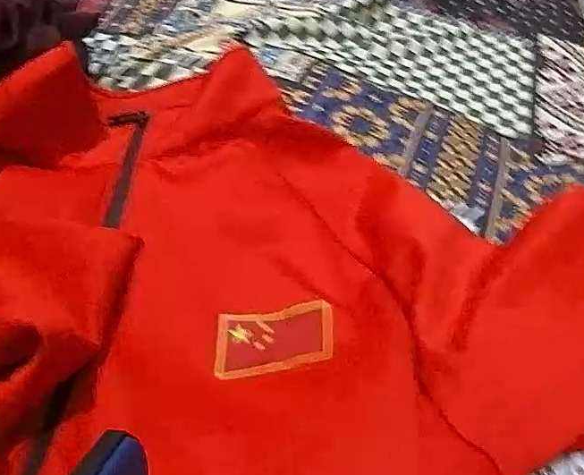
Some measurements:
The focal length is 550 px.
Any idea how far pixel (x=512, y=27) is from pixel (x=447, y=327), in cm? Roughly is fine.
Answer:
Straight line: 48 cm.
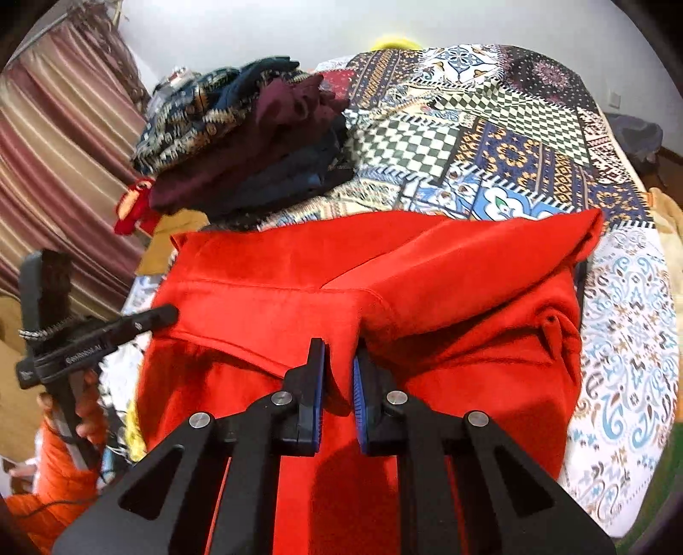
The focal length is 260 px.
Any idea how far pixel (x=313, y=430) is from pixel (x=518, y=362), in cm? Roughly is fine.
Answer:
Straight line: 13 cm.
